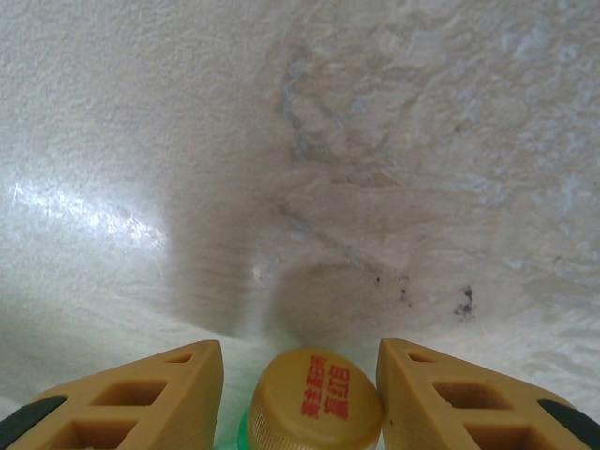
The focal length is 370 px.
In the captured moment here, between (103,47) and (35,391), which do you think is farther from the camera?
(35,391)

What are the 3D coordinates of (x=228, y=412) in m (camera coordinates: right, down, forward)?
(-0.022, 0.061, 0.118)

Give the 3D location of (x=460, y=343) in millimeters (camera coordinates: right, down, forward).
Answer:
(45, 34, 102)

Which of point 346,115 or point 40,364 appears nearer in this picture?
point 346,115

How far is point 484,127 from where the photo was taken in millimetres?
74

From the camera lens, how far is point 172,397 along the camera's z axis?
0.064 m

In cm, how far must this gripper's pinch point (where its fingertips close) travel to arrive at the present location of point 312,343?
0.9

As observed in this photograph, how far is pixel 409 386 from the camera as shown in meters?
0.068

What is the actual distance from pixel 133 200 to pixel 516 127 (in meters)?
0.082

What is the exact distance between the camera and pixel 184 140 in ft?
0.247

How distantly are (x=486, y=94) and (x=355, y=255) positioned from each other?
0.043 meters

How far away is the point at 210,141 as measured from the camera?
0.075 metres

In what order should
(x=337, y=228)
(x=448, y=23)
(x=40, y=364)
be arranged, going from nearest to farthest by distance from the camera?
1. (x=448, y=23)
2. (x=337, y=228)
3. (x=40, y=364)

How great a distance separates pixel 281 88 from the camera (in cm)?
7.0

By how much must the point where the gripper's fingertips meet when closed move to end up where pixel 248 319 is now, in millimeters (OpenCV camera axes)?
(-14, -8, 5)

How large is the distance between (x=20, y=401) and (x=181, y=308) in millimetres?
69

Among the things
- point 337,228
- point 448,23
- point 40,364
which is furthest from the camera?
point 40,364

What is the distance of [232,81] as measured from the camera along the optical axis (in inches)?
2.74

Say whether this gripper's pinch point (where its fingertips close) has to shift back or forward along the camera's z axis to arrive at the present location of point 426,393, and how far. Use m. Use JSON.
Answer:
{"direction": "back", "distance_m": 0.029}

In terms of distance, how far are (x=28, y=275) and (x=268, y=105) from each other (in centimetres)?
7.4

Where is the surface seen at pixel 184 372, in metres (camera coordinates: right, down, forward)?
(-0.022, 0.030, 0.073)

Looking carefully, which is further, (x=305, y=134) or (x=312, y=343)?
(x=312, y=343)

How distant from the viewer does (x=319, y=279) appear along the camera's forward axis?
9.2 centimetres

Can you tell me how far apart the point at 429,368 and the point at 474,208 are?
0.118 ft

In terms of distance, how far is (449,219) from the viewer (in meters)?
0.084

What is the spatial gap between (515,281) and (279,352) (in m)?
0.065

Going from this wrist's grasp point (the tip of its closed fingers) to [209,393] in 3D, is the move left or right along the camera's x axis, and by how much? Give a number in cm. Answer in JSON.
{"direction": "left", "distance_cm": 2.0}
